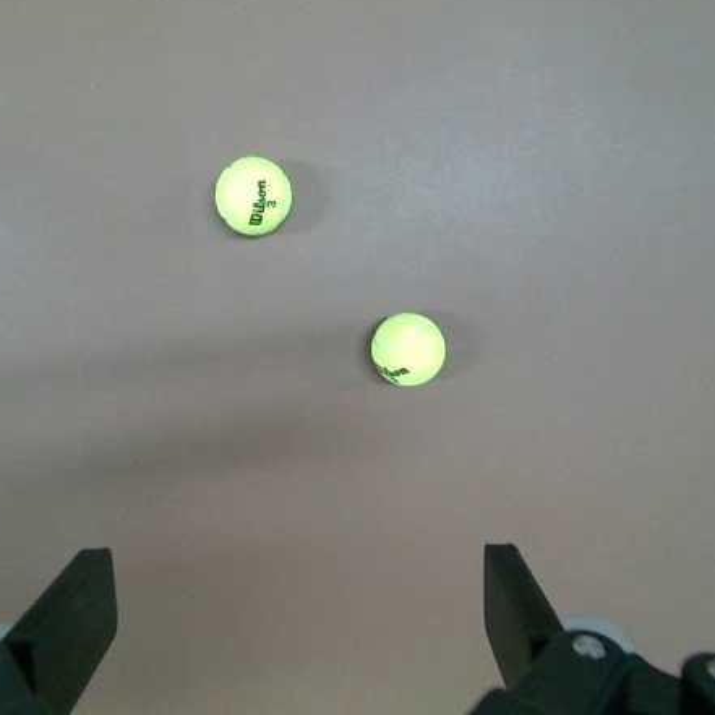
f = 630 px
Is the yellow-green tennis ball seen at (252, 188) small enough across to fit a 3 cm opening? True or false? false
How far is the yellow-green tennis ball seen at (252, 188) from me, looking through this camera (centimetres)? 54 cm or so.
